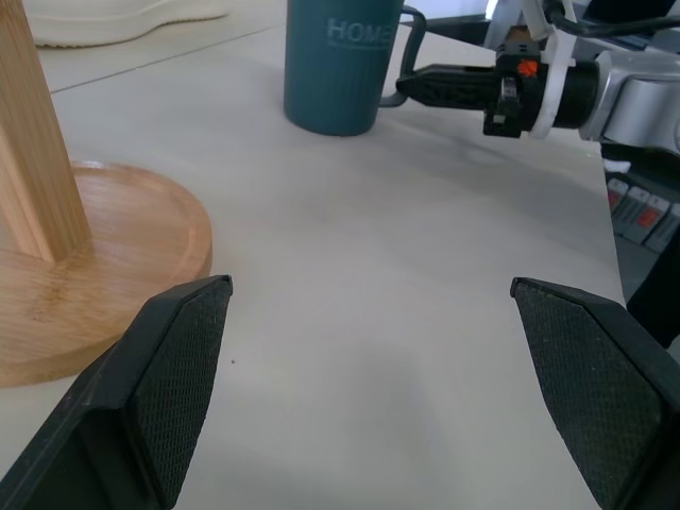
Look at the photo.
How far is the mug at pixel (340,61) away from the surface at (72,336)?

21.8 centimetres

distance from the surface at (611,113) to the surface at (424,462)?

26.4 centimetres

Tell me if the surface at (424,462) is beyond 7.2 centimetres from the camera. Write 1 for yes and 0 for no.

1

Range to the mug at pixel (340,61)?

26.8 centimetres

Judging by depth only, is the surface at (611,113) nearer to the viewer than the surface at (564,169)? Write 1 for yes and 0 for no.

1

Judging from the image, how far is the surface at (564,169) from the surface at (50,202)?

34.4 centimetres

